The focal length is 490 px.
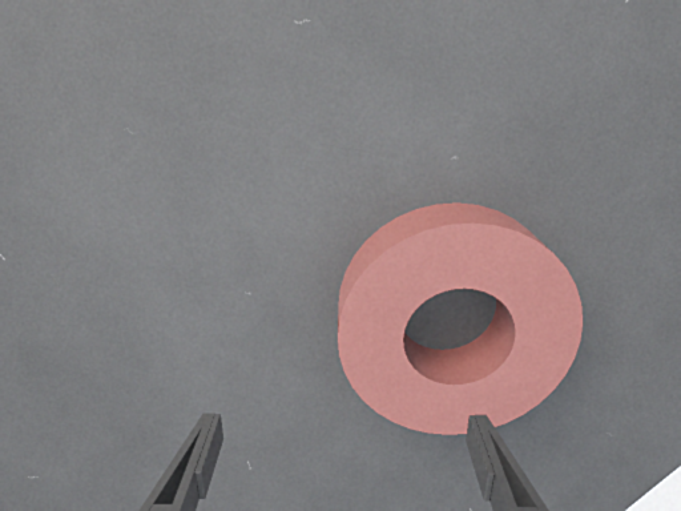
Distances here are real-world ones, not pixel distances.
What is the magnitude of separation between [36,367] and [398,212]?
13.3cm

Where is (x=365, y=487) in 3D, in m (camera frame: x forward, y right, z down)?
(0.188, 0.009, 0.089)

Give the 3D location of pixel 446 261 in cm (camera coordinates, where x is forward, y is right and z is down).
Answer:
(13.2, 2.8, 0.2)

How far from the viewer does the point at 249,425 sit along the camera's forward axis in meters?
0.177

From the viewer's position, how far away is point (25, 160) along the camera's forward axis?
14.2 cm

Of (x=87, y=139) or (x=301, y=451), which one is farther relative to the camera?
(x=301, y=451)

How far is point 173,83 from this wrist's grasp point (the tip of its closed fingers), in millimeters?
101

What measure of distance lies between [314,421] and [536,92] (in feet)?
0.421

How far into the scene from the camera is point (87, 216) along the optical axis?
148 millimetres

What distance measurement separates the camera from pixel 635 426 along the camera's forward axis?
17.6 centimetres

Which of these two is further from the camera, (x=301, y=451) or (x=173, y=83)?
(x=301, y=451)

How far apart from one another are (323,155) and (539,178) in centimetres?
6.3

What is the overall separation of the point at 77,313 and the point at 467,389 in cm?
12.6

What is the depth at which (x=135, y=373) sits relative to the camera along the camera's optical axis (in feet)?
0.555

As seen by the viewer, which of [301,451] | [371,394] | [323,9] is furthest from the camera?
[301,451]

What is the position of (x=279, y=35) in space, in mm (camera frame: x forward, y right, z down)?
(129, -16, -58)

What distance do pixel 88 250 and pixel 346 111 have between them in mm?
90

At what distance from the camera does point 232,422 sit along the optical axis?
17.7 cm

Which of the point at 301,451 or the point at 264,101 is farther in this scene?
the point at 301,451

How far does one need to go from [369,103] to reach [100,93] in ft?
0.241

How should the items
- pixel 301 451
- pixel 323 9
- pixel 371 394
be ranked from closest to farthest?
1. pixel 323 9
2. pixel 371 394
3. pixel 301 451

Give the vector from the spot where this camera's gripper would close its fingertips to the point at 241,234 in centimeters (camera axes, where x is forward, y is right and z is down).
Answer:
(2.6, -3.1, -4.9)

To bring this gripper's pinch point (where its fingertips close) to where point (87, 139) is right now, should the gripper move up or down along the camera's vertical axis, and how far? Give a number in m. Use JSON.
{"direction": "up", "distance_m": 0.076}

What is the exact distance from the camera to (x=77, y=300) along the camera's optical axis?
0.521 feet

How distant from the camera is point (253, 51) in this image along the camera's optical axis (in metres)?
0.131

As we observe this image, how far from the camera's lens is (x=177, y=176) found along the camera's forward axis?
0.143 metres
